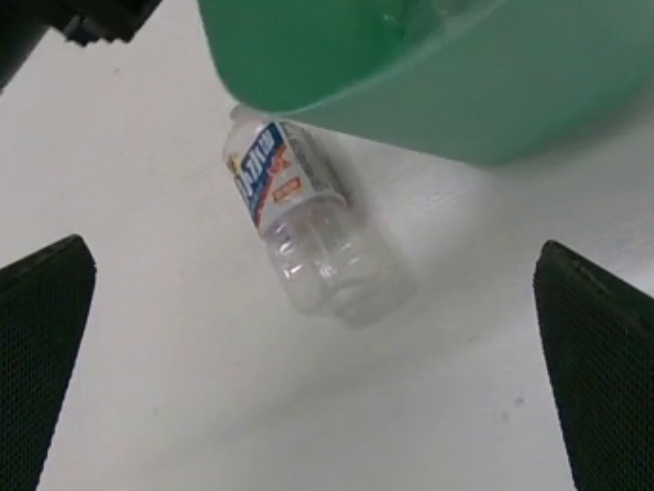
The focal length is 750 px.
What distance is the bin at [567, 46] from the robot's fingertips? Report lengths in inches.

9.9 inches

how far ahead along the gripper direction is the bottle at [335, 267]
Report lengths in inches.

8.4 inches

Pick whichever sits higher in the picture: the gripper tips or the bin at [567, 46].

the bin at [567, 46]

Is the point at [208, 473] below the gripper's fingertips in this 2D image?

yes

